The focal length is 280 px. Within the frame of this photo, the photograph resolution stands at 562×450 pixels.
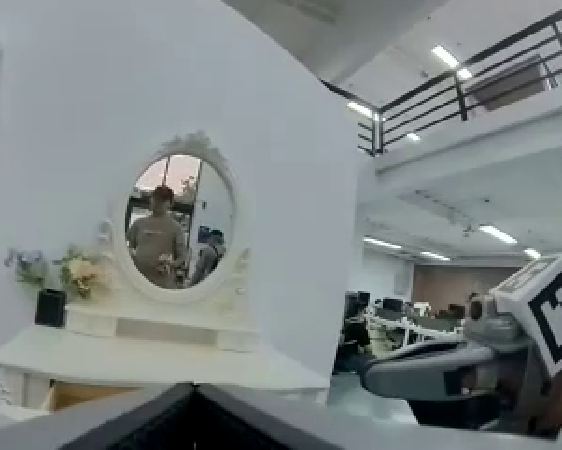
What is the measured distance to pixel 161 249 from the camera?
3.682ft

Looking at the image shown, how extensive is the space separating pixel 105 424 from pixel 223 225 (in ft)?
4.10

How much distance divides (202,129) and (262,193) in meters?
0.41

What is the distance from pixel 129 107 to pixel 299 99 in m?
0.91

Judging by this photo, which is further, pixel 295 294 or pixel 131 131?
pixel 295 294

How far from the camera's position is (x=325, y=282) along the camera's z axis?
1.55m

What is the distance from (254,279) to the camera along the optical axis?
1307 mm

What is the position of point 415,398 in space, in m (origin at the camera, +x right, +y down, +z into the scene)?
(0.115, 0.133, 0.207)

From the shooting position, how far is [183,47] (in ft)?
4.08

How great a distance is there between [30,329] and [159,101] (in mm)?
1092

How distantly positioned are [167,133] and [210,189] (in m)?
0.32

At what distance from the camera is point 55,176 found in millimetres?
899

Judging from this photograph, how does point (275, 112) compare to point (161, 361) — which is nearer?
point (161, 361)

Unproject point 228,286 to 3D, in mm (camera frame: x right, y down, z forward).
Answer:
(-224, 274, 1223)

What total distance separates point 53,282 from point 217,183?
0.84 m

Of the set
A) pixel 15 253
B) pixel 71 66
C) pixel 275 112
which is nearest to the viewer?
pixel 15 253

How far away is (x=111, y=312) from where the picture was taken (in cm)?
85.4

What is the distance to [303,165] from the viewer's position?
5.001 feet

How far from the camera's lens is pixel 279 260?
1388 mm

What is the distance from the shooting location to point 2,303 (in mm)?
740

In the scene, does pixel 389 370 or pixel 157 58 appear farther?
pixel 157 58

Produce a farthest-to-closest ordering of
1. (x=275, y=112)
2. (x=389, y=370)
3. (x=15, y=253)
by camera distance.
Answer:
(x=275, y=112), (x=15, y=253), (x=389, y=370)

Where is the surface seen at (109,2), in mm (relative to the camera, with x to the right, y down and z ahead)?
(-779, -1181, 1071)
